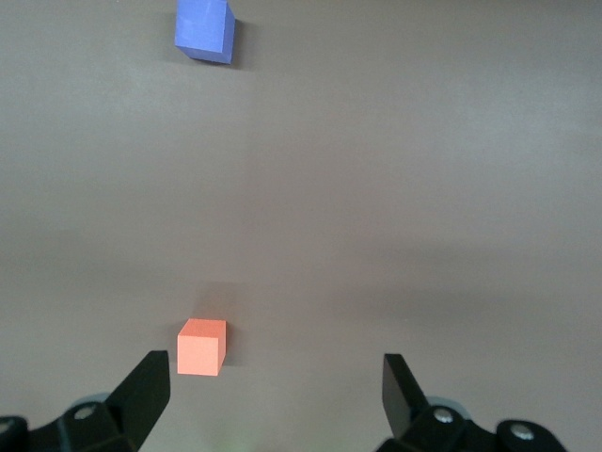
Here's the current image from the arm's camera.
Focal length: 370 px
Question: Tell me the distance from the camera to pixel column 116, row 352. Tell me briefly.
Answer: Roughly 59.8 cm from the viewpoint.

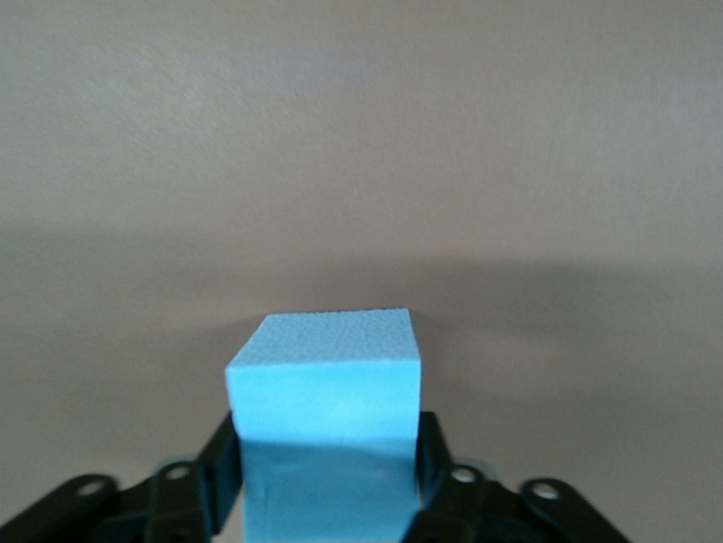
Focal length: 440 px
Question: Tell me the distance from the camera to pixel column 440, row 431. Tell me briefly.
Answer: Roughly 14.0 cm from the viewpoint.

